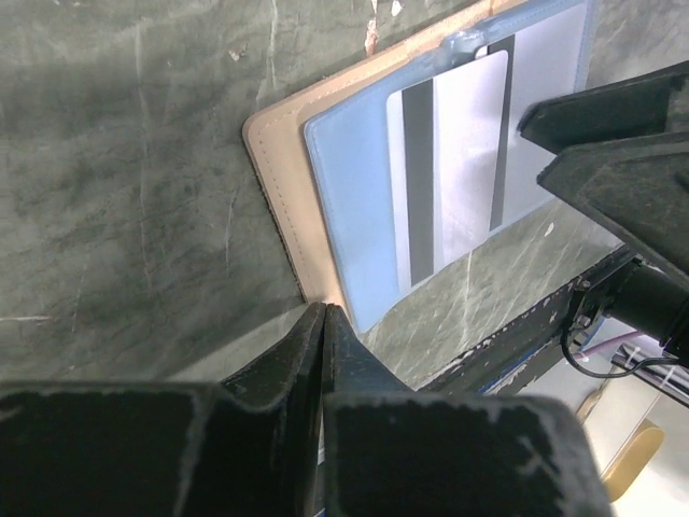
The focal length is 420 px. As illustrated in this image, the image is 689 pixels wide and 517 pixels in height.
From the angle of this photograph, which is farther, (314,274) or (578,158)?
(314,274)

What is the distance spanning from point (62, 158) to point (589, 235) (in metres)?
0.36

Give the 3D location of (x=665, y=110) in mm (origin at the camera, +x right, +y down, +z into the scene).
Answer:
(118, -55, 153)

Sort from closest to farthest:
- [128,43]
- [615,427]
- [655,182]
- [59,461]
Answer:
[59,461]
[128,43]
[655,182]
[615,427]

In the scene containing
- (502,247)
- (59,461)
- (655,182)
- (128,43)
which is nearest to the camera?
(59,461)

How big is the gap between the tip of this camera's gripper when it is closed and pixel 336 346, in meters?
0.05

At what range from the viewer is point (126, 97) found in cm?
9.1

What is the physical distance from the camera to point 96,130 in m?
0.09

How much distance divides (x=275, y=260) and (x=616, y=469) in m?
0.98

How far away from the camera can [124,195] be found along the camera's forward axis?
0.329ft

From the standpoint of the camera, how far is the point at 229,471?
0.131 feet

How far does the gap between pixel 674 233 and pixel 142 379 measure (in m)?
0.17

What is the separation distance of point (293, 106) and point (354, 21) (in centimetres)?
3.1

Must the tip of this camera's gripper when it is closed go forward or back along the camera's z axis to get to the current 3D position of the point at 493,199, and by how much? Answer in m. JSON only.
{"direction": "forward", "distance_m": 0.039}

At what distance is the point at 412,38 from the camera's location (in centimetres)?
13.0

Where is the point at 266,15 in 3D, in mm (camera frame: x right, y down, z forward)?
(-19, -60, 102)

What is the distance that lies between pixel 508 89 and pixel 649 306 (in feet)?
1.16

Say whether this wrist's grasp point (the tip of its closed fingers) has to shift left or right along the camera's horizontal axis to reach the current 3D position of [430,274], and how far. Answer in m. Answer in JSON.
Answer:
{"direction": "right", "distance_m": 0.038}

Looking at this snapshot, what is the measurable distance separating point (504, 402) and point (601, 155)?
0.12 m

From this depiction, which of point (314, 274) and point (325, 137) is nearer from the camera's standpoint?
point (325, 137)

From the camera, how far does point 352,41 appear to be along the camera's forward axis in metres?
0.12

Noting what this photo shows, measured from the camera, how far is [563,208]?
0.914 feet

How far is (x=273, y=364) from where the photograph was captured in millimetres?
90

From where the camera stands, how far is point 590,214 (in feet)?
0.43

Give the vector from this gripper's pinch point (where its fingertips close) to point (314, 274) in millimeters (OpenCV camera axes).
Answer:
(-11, -14, 1)

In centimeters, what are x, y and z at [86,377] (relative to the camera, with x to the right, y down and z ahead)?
(-7.1, 3.2, 11.5)

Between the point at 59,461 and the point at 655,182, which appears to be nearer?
the point at 59,461
